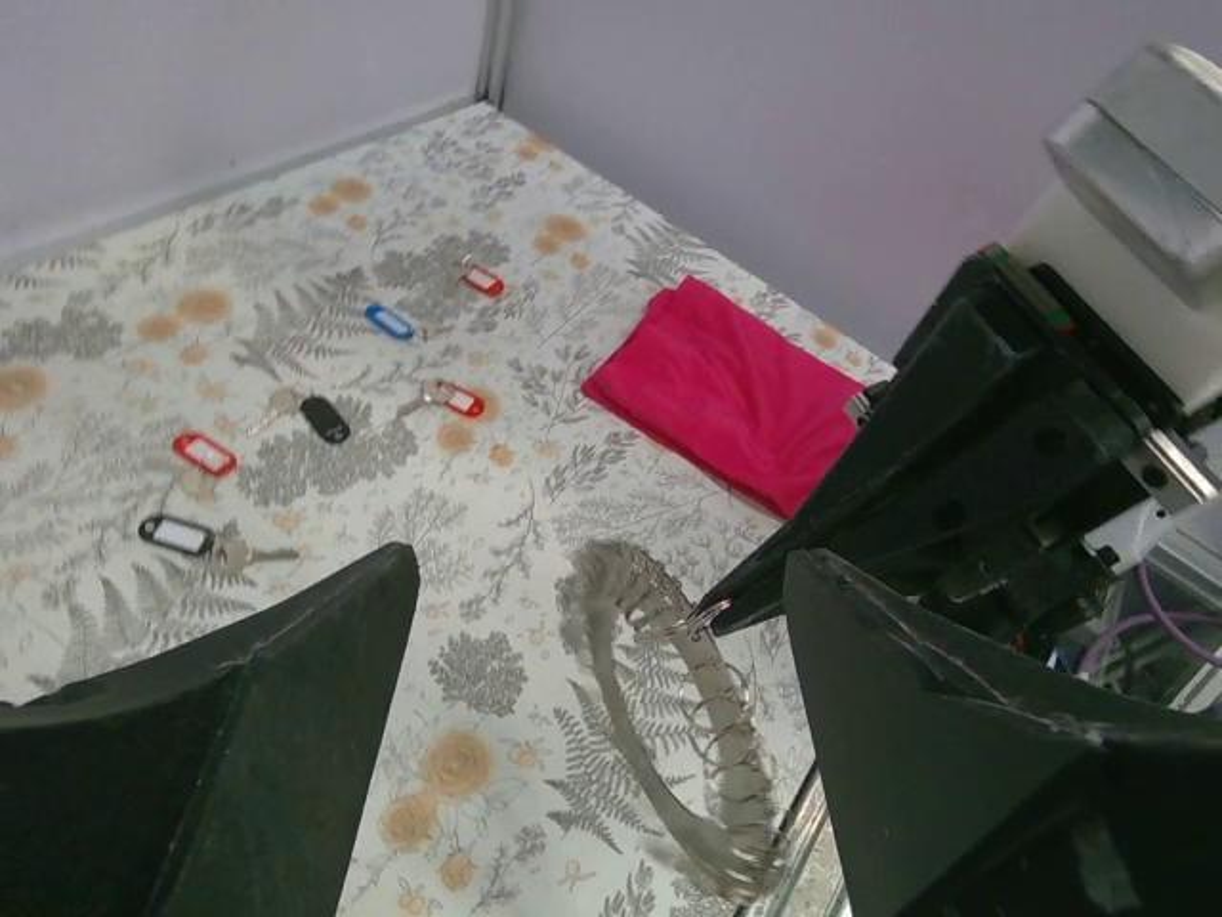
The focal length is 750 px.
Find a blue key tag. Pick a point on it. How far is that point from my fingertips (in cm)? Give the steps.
Where the fingertips would meet: pixel (596, 561), depth ≈ 14.9 cm
Blue key tag: pixel (388, 319), depth ≈ 64.6 cm
Ahead = object depth - fingertip depth = 64.6 - 14.9 = 49.7 cm
Right of the fingertips ≈ -19.4 cm
Down from the fingertips ≈ -14.8 cm
Straight-line distance = √(ahead² + right² + down²) = √(49.7² + (-19.4)² + (-14.8)²) = 55.4 cm
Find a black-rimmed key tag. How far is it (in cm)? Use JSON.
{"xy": [319, 411], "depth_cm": 56.9}
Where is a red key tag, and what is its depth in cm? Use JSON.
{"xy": [201, 449], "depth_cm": 52.4}
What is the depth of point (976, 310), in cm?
17.9
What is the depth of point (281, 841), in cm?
8.7
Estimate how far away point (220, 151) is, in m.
0.703
